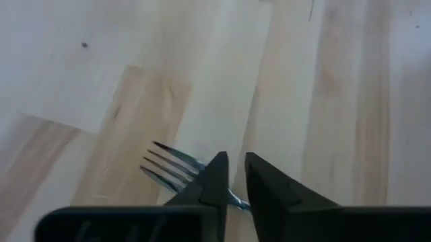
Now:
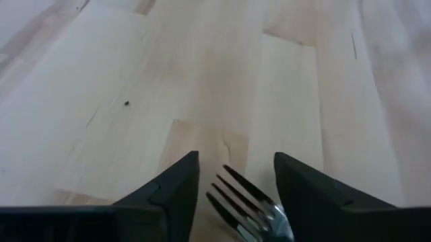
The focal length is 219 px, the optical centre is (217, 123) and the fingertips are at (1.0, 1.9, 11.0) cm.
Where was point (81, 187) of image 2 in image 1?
[46, 115]
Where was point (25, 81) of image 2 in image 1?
out of view
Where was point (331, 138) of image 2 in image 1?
[261, 96]
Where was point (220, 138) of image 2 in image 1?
[167, 85]
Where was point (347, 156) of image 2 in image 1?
[268, 118]
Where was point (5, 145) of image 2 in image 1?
out of view
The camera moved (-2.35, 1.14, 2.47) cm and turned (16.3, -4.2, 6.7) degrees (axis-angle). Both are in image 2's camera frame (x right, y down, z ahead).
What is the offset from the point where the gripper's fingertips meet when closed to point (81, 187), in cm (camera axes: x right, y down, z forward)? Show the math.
Same point in image 1: (46, 115)
Lens distortion: small, but there's too little parallax to triangulate reliably
Depth by eye ≈ 9.3 cm
Right of the camera = (x − centre x) × depth / focal length = (81 − 217) × 9.3 / 219 = -5.8 cm
Down from the camera = (y − centre y) × depth / focal length = (187 − 123) × 9.3 / 219 = 2.7 cm
From the fingertips = (right, down, depth) − fingertips = (-5.8, 2.7, 9.3) − (1.0, 1.9, 11.0) = (-6.8, 0.8, -1.7) cm
Between the fingers? no
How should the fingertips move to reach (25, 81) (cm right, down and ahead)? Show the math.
Same point in image 1: out of view, so can't triangulate
Depth by eye ≈ 11.3 cm
Right of the camera = (x − centre x) × depth / focal length = (25 − 217) × 11.3 / 219 = -9.9 cm
Down from the camera = (y − centre y) × depth / focal length = (81 − 123) × 11.3 / 219 = -2.2 cm
From the fingertips = (right, down, depth) − fingertips = (-9.9, -2.2, 11.3) − (1.0, 1.9, 11.0) = (-10.9, -4.1, 0.3) cm
Between the fingers? no
